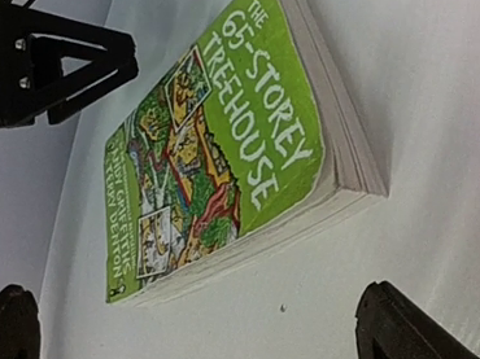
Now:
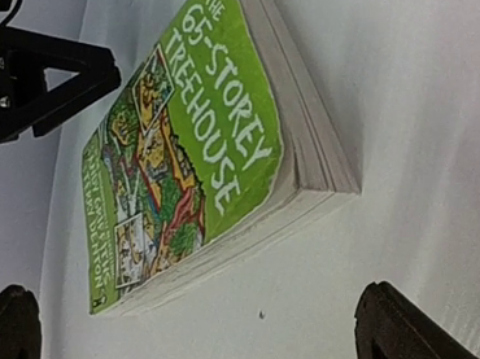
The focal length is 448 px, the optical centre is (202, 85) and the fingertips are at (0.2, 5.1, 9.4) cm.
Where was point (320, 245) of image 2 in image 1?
[346, 243]
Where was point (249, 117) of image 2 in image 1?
[290, 120]
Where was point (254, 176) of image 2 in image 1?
[294, 175]
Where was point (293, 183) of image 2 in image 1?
[333, 182]
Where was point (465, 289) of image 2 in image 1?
out of view
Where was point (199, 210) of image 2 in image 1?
[233, 205]
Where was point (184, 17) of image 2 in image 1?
[225, 22]
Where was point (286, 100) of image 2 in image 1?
[325, 106]
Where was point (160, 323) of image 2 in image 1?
[175, 314]
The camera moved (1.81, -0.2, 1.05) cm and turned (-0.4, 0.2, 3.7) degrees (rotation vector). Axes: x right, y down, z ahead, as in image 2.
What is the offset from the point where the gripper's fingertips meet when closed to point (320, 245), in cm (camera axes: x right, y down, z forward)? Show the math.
Same point in image 1: (346, 243)
Lens distortion: too large to triangulate
Depth by eye ≈ 16.6 cm
Right of the camera ≈ 4.7 cm
Down from the camera ≈ 6.4 cm
Offset = (right, down, depth) − fingertips = (4.7, 6.4, 16.6) − (0.2, 5.1, 9.4) = (4.5, 1.3, 7.2) cm
Would the fingertips close on that exact spot? no
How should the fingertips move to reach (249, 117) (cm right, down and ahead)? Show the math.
Same point in image 1: (290, 120)
Lens distortion: small
With the camera's turn undone = (290, 120) rotated by (0.4, -0.2, -3.7) degrees = (290, 111)
Shift in x = 290 − 249 = 41 px
Pixels from centre = 290 − 202 = 88 px
Depth = (focal length × move right − pixels from centre × move ahead) / shift = (448 × 1.81 − 88 × 1.05) / 41 = (810.88 − 92.4) / 41 = 718.48 / 41 = 17.5 cm
Right of the camera = (x − centre x) × depth / focal length = (249 − 202) × 17.5 / 448 = 1.8 cm
Down from the camera = (y − centre y) × depth / focal length = (117 − 85) × 17.5 / 448 = 1.2 cm
Offset = (right, down, depth) − fingertips = (1.8, 1.2, 17.5) − (0.2, 5.1, 9.4) = (1.6, -3.9, 8.1) cm
Would the fingertips close on that exact spot? no
